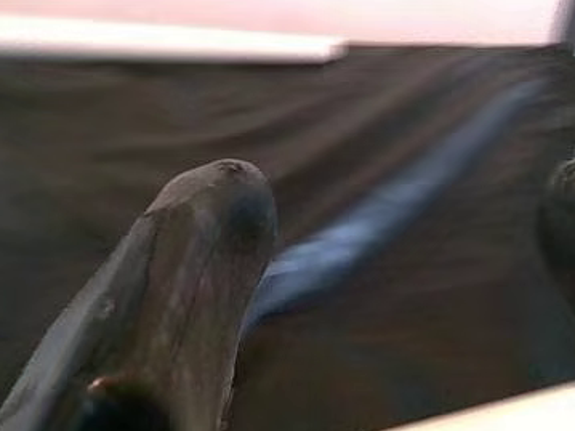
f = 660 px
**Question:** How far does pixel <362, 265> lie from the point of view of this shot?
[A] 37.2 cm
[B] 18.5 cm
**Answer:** [A] 37.2 cm

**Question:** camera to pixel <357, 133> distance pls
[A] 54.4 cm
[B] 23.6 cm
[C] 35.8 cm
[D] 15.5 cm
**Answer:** [A] 54.4 cm

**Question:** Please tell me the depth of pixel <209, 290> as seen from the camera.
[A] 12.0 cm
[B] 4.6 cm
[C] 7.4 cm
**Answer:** [C] 7.4 cm

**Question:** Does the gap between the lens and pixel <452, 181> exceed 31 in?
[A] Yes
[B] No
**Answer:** [B] No

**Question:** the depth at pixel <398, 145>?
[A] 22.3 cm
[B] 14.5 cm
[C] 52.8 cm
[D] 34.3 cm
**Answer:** [C] 52.8 cm

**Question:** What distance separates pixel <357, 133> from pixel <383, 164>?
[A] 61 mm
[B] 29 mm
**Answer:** [A] 61 mm

